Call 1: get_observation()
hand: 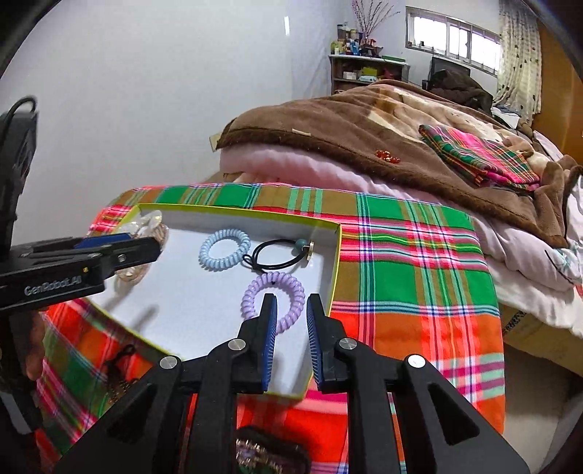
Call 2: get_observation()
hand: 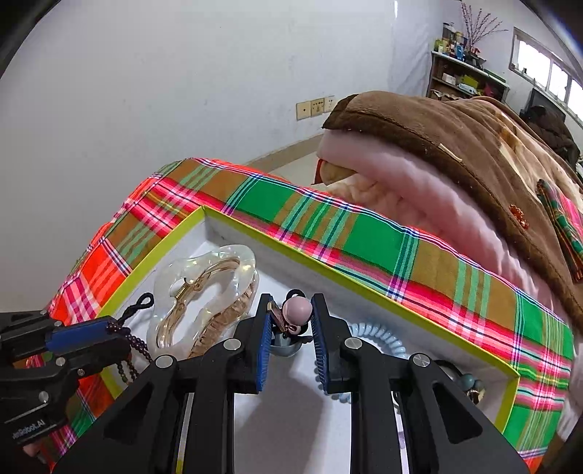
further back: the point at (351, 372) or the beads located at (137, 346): the beads located at (137, 346)
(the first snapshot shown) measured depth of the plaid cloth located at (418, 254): 20.6 cm
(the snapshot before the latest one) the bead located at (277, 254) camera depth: 22.0 cm
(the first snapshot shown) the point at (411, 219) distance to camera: 23.9 cm
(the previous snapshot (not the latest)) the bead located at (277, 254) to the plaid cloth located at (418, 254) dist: 14.8 cm
